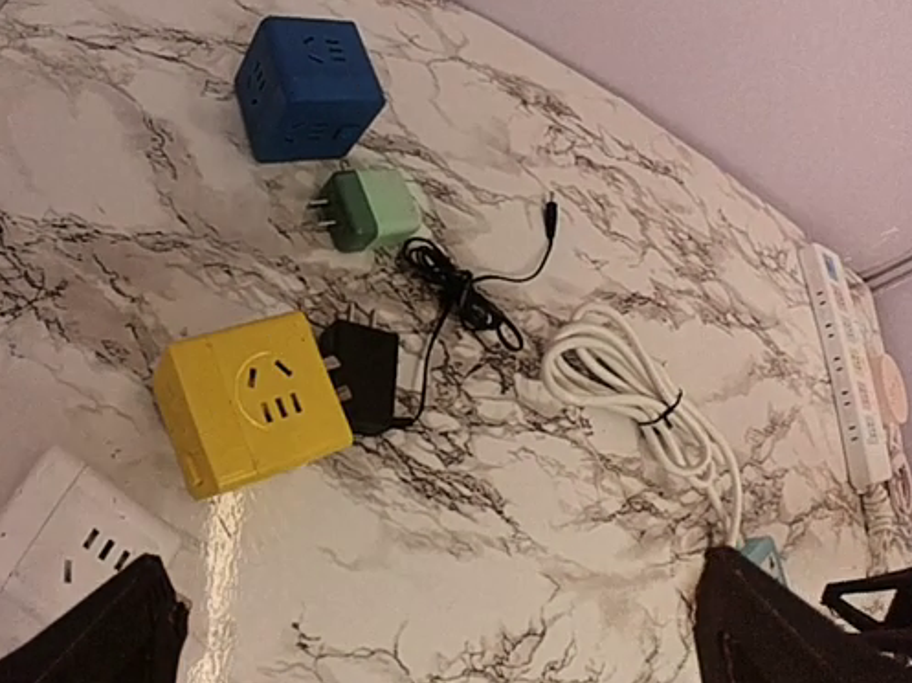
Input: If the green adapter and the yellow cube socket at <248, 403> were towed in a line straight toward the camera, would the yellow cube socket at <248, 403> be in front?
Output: yes
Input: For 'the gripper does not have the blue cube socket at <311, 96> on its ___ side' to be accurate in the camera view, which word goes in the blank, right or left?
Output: right
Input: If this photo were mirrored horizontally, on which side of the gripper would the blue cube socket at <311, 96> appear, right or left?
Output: right
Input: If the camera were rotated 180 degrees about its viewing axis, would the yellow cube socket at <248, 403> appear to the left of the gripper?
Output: no
